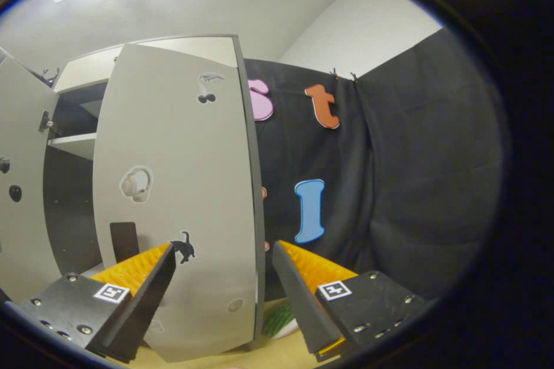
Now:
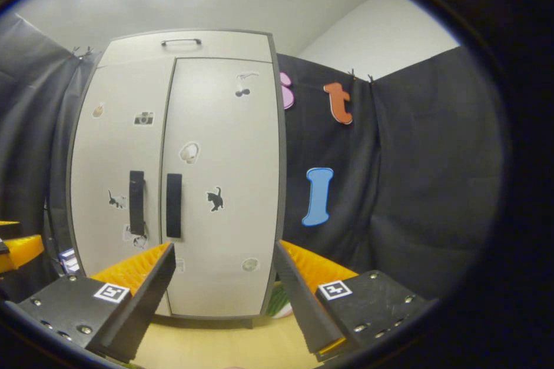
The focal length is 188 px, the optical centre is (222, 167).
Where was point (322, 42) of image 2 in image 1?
[301, 44]
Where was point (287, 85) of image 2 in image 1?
[264, 92]
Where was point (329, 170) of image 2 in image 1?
[320, 182]
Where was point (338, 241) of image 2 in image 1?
[338, 254]
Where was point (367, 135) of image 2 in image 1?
[357, 137]
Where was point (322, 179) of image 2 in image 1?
[313, 192]
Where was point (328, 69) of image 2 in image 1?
[308, 71]
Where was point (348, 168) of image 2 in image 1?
[341, 176]
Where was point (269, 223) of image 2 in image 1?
[249, 259]
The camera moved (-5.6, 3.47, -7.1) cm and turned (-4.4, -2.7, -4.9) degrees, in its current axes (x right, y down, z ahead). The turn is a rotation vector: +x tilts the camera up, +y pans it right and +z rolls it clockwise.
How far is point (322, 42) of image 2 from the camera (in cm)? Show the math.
In image 1: (301, 44)
Lens distortion: too large to triangulate
Estimated depth ≈ 129.9 cm
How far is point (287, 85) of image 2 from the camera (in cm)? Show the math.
In image 1: (264, 92)
Lens distortion: too large to triangulate
Estimated depth ≈ 79.7 cm
